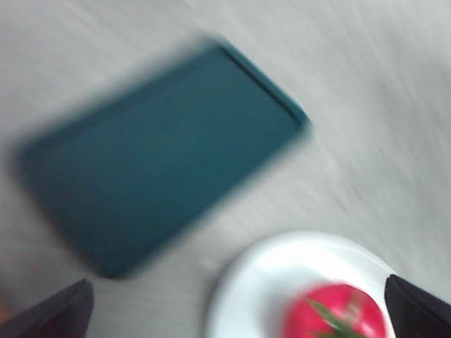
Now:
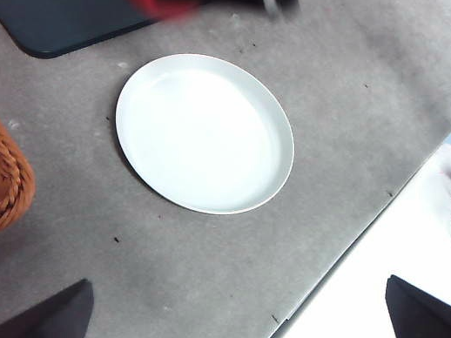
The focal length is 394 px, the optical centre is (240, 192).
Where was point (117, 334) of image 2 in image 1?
out of view
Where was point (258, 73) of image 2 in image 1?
[367, 233]
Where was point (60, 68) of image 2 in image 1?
[139, 286]
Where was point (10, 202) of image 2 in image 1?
out of view
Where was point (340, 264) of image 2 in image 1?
out of view
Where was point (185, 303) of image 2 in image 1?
out of view
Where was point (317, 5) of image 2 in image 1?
[425, 116]
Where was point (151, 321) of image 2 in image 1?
out of view
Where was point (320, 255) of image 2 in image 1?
out of view
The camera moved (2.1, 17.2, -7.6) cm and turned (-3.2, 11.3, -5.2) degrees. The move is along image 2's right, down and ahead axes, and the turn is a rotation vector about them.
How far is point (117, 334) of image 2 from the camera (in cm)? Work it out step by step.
In image 1: out of view, so can't triangulate
Estimated depth ≈ 31.4 cm
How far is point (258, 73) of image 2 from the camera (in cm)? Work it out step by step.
In image 1: (367, 233)
Lens distortion: small
Corrected for the turn = (367, 233) rotated by (3.2, -11.3, 5.2) degrees = (282, 217)
Parallax in y = 217 - 73 = 144 px
Pixels from centre = 217 - 192 = 25 px
Depth = (focal length · move down - pixels from centre · move ahead) / parallax = (394 · 17.2 - 25 · (-7.6)) / 144 = (6776.8 - (-190)) / 144 = 6966.8 / 144 = 48.4 cm
